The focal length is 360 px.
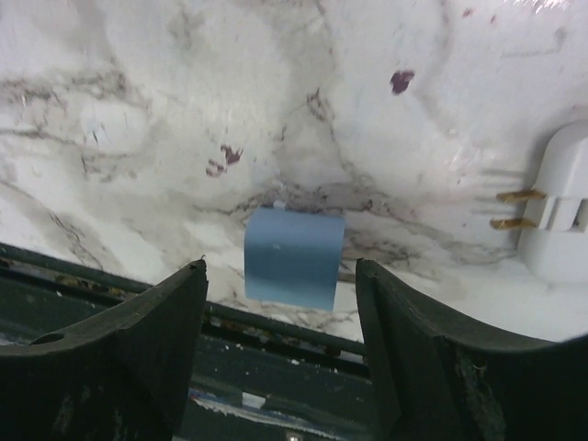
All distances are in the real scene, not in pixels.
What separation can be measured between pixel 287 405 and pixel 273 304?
0.305 feet

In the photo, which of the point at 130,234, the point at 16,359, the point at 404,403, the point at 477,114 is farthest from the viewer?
the point at 130,234

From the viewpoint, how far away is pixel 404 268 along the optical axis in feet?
0.586

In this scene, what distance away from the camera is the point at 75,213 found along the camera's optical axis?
0.199 m

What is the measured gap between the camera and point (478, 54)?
0.424 feet

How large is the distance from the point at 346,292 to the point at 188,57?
13.5 cm

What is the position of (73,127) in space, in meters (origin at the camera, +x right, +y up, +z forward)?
(-0.109, 0.047, 0.173)

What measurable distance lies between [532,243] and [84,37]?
0.680 feet

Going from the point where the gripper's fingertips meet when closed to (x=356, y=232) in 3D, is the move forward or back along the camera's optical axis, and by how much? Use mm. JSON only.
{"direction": "forward", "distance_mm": 25}

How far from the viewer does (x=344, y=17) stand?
0.431 feet

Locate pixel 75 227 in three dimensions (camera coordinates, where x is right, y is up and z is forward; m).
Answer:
(-0.126, -0.002, 0.204)

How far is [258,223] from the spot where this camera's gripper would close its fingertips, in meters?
0.024

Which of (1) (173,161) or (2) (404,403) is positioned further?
(1) (173,161)

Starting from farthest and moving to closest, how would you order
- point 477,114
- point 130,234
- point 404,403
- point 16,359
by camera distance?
point 130,234 > point 477,114 > point 404,403 > point 16,359

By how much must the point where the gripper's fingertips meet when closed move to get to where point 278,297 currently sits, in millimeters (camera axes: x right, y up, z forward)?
(-2, -14, 16)

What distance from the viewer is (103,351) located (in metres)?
0.072

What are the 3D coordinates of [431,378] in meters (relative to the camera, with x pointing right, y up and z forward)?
(0.027, -0.031, 0.072)

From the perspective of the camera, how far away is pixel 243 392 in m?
0.252

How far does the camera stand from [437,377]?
0.069 m

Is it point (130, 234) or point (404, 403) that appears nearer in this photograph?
point (404, 403)

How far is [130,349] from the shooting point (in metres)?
0.084

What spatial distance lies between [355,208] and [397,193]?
2.0 centimetres

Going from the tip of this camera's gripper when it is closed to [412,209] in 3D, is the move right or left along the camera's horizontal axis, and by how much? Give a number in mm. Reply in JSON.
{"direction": "right", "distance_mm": 58}

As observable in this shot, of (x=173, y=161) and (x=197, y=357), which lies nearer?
(x=173, y=161)

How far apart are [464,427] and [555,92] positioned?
0.413ft

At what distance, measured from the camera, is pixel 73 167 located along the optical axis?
18.4 centimetres

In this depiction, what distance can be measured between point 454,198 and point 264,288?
3.66 inches
